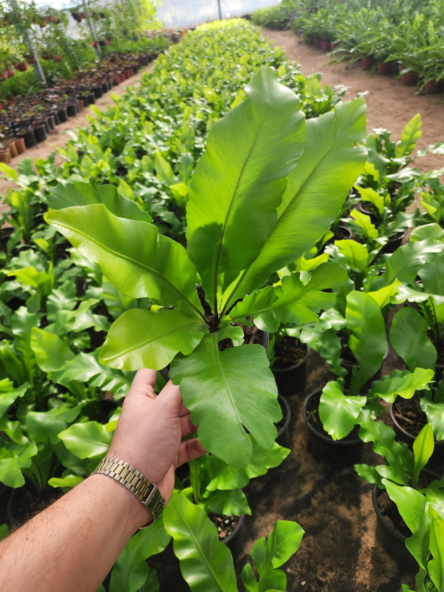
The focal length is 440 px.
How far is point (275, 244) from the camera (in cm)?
42.9
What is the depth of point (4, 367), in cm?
77.3
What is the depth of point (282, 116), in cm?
36.5
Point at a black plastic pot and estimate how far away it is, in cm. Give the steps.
Position in the image: (393, 536)
Edges: (375, 484), (400, 564)
Apparent span = √((400 - 375)² + (564 - 484)²) = 84 px
Physical span ≈ 11.3 cm
Distance from the camera = focal length × physical span / apparent span = 440 × 11.3 / 84 = 59.2 cm
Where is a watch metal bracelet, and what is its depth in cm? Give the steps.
Position in the image: (134, 484)
Edges: (103, 458), (162, 510)
Apparent span = √((162 - 103)² + (510 - 458)²) = 79 px
Physical span ≈ 7.3 cm
Distance from the camera = focal length × physical span / apparent span = 440 × 7.3 / 79 = 40.7 cm
